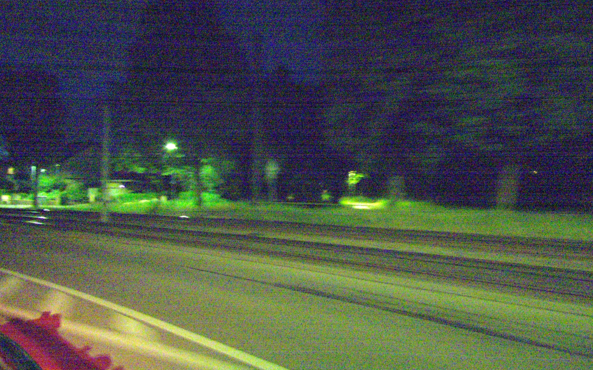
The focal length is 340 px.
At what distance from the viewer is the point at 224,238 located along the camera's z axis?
1160cm

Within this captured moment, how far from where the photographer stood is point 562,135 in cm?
1193

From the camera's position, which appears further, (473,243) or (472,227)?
(472,227)

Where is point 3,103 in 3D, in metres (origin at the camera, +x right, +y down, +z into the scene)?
(-25.70, -6.96, 29.37)

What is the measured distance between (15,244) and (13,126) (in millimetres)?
27582

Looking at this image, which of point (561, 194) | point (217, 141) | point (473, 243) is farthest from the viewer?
point (561, 194)

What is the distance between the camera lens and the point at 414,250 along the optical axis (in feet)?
30.7

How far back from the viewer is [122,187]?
44.9 metres

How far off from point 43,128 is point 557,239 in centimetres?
3912

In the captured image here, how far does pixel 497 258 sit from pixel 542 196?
17972 millimetres

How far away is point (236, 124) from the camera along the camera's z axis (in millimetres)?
21303

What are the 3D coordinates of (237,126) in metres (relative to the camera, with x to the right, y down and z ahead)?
(-3.65, -3.52, 20.99)

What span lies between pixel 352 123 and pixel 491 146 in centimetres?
691

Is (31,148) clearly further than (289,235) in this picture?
Yes

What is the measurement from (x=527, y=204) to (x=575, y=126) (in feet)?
44.5

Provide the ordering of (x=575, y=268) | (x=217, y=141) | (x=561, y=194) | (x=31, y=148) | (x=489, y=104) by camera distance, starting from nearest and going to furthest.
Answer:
(x=575, y=268)
(x=489, y=104)
(x=217, y=141)
(x=561, y=194)
(x=31, y=148)

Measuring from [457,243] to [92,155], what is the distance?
62361 mm

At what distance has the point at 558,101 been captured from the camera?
11327 millimetres

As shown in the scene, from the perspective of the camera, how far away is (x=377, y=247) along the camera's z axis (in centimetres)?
981

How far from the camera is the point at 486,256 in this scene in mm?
8459

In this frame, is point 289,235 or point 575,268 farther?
point 289,235

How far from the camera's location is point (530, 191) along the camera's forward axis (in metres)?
23.4

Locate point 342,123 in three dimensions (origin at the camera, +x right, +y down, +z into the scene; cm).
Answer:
(250, -323, 1845)
